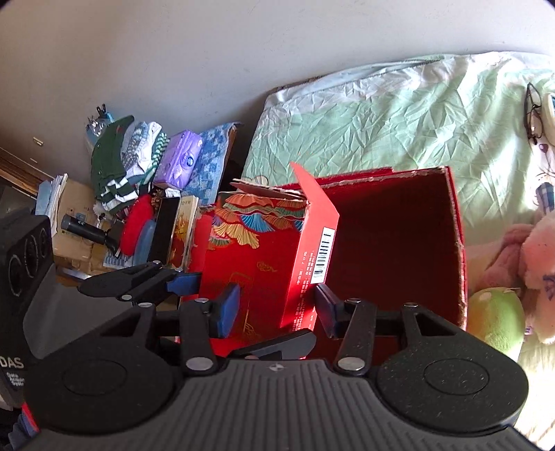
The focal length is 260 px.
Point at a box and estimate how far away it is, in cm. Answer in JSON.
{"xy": [270, 240], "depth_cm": 12.6}
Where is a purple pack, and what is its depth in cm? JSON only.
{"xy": [174, 171], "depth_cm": 59.2}
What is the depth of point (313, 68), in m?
0.492
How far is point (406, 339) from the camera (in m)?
0.064
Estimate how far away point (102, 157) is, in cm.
60.1
